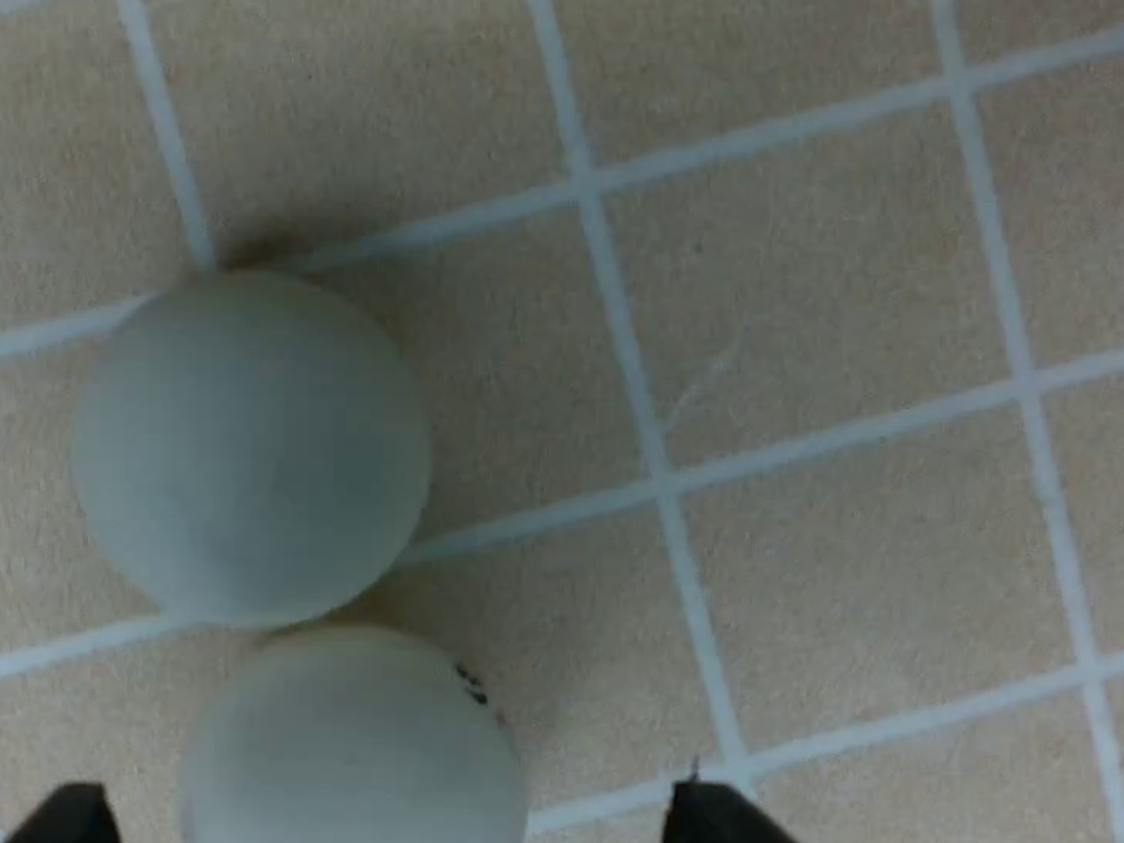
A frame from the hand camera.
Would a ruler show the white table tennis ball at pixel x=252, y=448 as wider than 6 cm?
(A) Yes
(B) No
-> B
